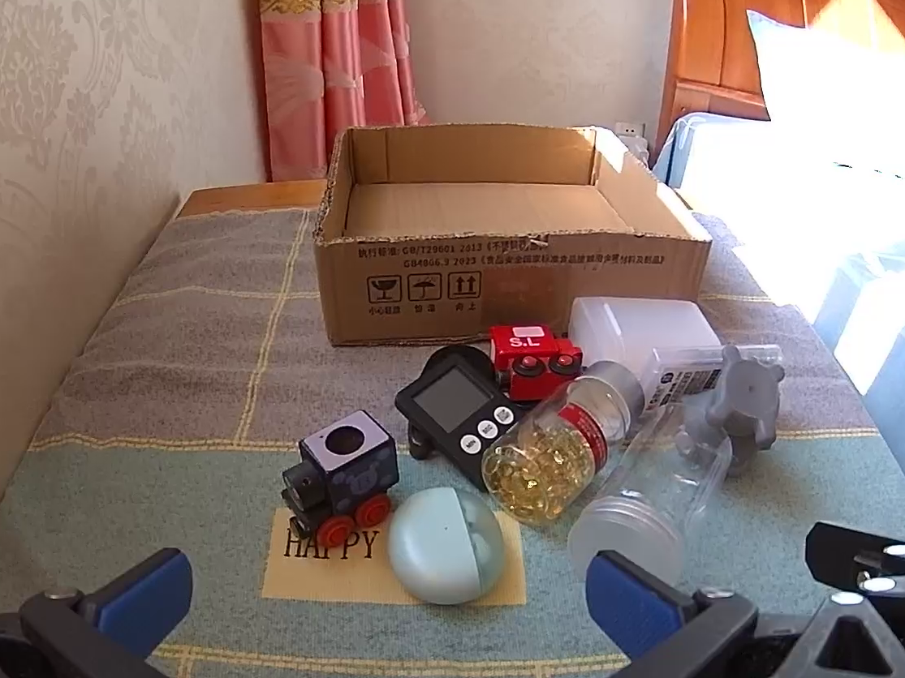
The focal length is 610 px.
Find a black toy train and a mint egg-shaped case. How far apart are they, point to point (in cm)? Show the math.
Black toy train: pixel (343, 480), depth ~ 26.2 cm
Mint egg-shaped case: pixel (446, 543), depth ~ 25.8 cm
Gap across the image ~ 5.2 cm
Depth gap = 26.2 - 25.8 = 0.4 cm
Straight-line distance = sqrt(gap across the image**2 + depth gap**2) = sqrt(5.2**2 + 0.4**2) = 5.2 cm
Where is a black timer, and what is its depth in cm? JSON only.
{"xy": [458, 405], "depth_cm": 32.5}
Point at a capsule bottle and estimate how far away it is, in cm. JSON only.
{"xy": [550, 445], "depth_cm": 27.5}
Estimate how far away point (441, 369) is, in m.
0.334
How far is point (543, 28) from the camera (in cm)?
127.4
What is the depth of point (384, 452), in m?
0.268
